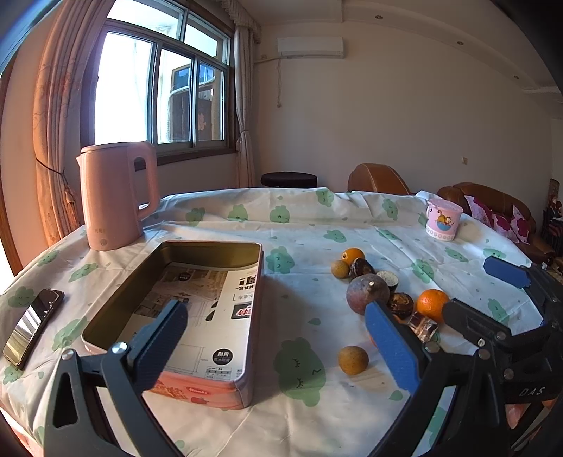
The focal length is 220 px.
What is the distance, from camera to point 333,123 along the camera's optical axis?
86.54 inches

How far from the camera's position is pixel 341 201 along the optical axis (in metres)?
0.490

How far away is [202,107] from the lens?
173.7cm

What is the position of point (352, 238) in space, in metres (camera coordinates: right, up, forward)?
(0.153, 0.004, 0.410)

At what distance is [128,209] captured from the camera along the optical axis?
365 millimetres

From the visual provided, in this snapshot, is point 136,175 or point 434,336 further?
point 136,175

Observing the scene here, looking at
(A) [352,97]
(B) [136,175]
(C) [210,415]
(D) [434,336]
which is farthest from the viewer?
(A) [352,97]

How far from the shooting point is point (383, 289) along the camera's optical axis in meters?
0.205

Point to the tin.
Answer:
(253, 338)

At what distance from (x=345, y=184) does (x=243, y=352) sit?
2.574m

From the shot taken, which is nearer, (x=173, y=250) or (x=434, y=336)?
(x=434, y=336)

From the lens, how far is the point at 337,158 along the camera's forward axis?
7.747 ft

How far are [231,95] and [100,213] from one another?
231.7 cm

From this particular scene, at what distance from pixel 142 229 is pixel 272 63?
2.737 m

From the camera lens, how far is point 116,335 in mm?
165

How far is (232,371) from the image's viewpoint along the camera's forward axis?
0.515 ft

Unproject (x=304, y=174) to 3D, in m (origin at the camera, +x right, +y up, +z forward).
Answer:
(0.332, 0.747, 2.325)

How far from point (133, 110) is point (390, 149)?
8.475 feet
